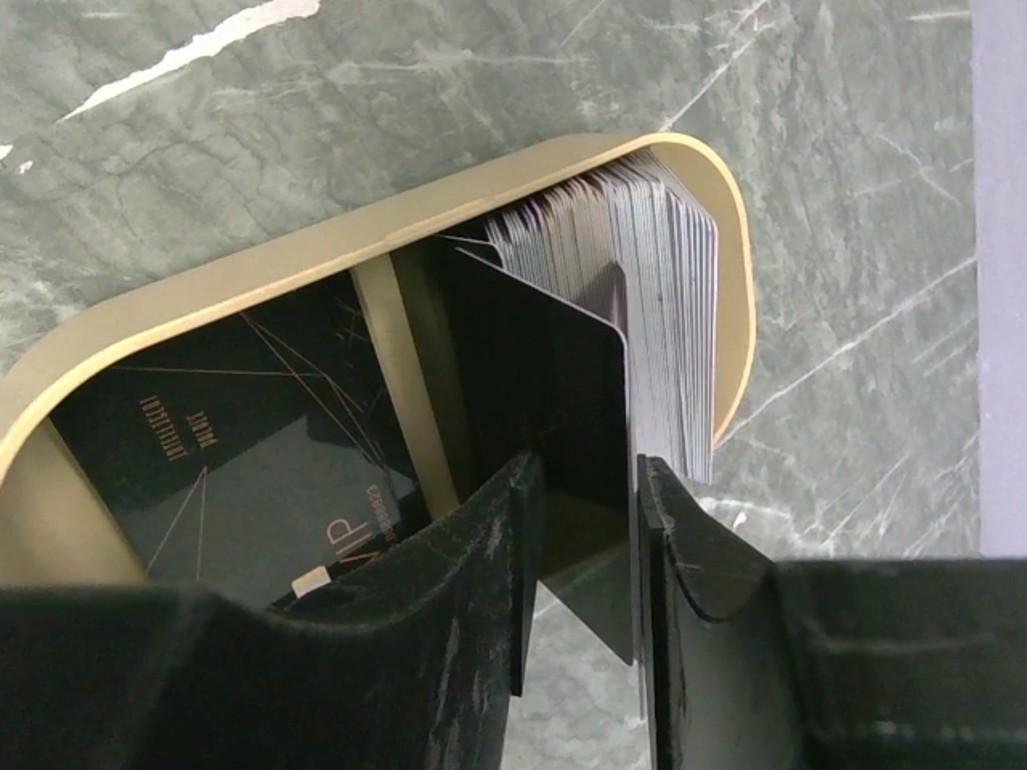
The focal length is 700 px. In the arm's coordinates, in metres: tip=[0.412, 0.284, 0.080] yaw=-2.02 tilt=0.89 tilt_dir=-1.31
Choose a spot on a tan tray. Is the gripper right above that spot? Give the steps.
Tan tray: pixel (44, 536)
Spot straight below the gripper: (589, 469)
Gap right in the image ≈ -0.090 m
Gap up in the image ≈ -0.007 m
Image right, in the arm's axes = (cos(yaw), sin(yaw)) = (cos(-2.02), sin(-2.02)) = (-0.434, -0.901)
Image up, in the arm's axes = (-sin(yaw), cos(yaw)) = (0.901, -0.434)
Move = gap right × image right + gap up × image up = -0.090 × (-0.434, -0.901) + (-0.007) × (0.901, -0.434) = (0.033, 0.084) m
Target = tip + move = (0.412, 0.284) + (0.033, 0.084) = (0.445, 0.368) m
Length of the move = √(0.033² + 0.084²) = 0.090 m
Lined up (within 0.02 m)? 0.090 ≥ 0.02, so no
